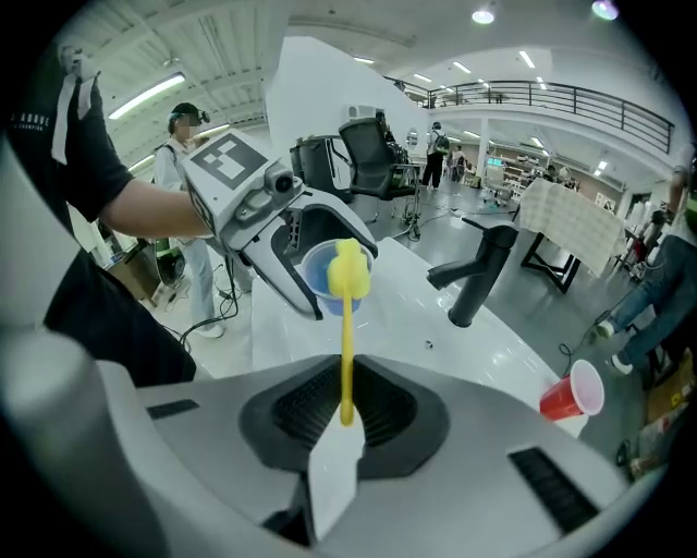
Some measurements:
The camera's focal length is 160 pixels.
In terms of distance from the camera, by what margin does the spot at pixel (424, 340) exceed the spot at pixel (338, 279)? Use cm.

approximately 10.9 centimetres

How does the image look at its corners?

The corners are dark, as with a fisheye lens.

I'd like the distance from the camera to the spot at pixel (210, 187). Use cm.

approximately 9.7 centimetres

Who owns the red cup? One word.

Unknown

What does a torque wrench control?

How tightly a bolt is turned

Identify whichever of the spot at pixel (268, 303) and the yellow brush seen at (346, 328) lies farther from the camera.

the spot at pixel (268, 303)

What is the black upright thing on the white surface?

It looks like a black faucet.

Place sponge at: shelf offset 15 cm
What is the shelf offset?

15 cm

